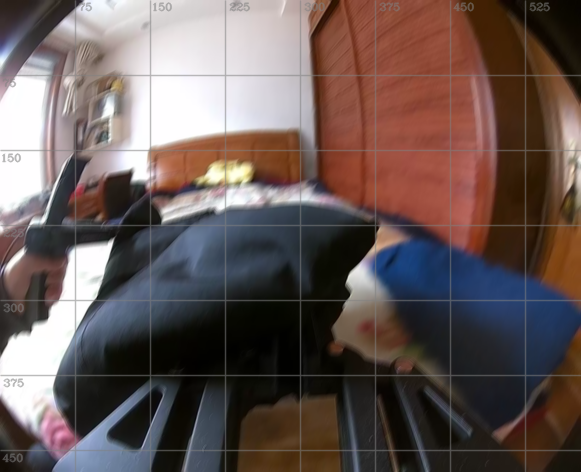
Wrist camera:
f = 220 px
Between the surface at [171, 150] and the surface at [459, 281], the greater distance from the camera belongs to the surface at [171, 150].
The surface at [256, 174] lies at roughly 1.8 meters from the camera.
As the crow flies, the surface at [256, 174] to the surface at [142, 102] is 1.4 meters.
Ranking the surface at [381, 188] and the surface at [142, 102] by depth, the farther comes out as the surface at [142, 102].
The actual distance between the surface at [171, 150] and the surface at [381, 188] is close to 1.8 meters.
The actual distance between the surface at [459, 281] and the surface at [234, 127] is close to 2.0 meters.
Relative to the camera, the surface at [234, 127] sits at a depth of 1.8 meters.
